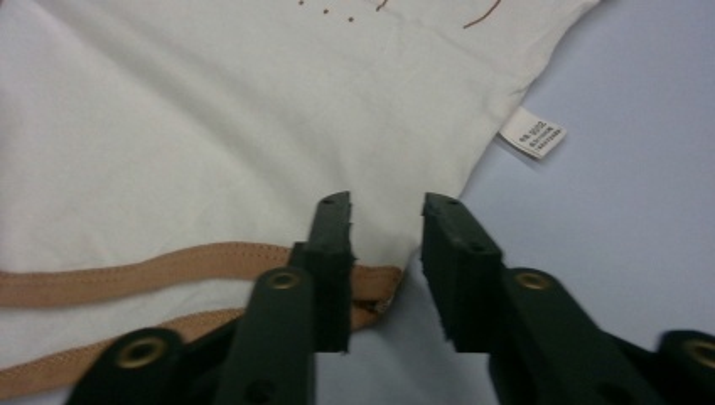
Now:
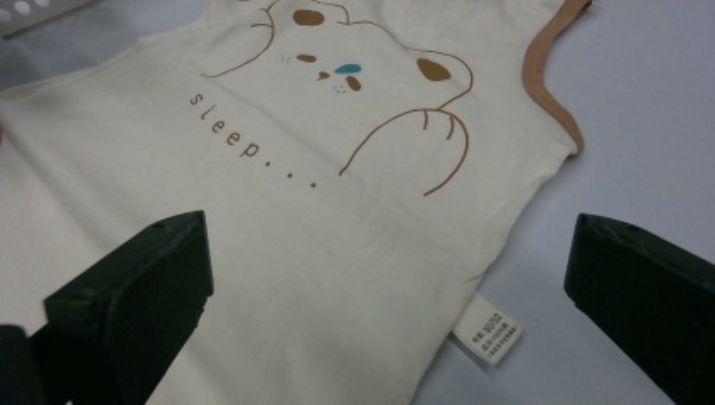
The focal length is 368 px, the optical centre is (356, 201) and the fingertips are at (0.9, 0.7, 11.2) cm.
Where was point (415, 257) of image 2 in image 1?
[459, 77]
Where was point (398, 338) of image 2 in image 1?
[448, 140]
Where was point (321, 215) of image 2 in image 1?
[361, 44]
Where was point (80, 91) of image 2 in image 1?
out of view
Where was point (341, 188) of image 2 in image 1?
[380, 22]
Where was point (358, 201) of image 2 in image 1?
[398, 33]
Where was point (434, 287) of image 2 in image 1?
[479, 100]
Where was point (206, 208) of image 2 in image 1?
[241, 41]
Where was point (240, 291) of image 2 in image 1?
[286, 107]
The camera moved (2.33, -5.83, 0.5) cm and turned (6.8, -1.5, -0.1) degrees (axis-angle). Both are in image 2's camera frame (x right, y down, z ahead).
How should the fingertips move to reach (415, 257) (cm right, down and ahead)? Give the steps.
In image 1: (459, 77)
Lens distortion: small
With the camera's turn undone = (459, 77) rotated by (-6.8, 1.5, 0.1) degrees = (466, 123)
Parallax in y = 123 - 257 = -134 px
Pixels from centre = 123 - 201 = -78 px
Depth = (focal length × move down - pixels from centre × move ahead) / parallax = (368 × (-5.83) - (-78) × 0.5) / (-134) = (-2145.44 - (-39)) / (-134) = -2106.44 / (-134) = 15.7 cm
Right of the camera = (x - centre x) × depth / focal length = (415 - 356) × 15.7 / 368 = 2.5 cm
Down from the camera = (y - centre y) × depth / focal length = (257 - 201) × 15.7 / 368 = 2.4 cm
Offset = (right, down, depth) - fingertips = (2.5, 2.4, 15.7) - (0.9, 0.7, 11.2) = (1.6, 1.7, 4.5) cm
If I closed now, would that point be between the fingertips? no
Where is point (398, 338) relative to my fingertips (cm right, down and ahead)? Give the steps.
In image 1: (448, 140)
Lens distortion: small
With the camera's turn undone = (448, 140) rotated by (-6.8, 1.5, 0.1) degrees = (457, 184)
Parallax in y = 184 - 338 = -154 px
Pixels from centre = 184 - 201 = -17 px
Depth = (focal length × move down - pixels from centre × move ahead) / parallax = (368 × (-5.83) - (-17) × 0.5) / (-154) = (-2145.44 - (-8.5)) / (-154) = -2136.94 / (-154) = 13.9 cm
Right of the camera = (x - centre x) × depth / focal length = (398 - 356) × 13.9 / 368 = 1.6 cm
Down from the camera = (y - centre y) × depth / focal length = (338 - 201) × 13.9 / 368 = 5.2 cm
Offset = (right, down, depth) - fingertips = (1.6, 5.2, 13.9) - (0.9, 0.7, 11.2) = (0.7, 4.5, 2.7) cm
If I closed now, would that point be between the fingertips? no
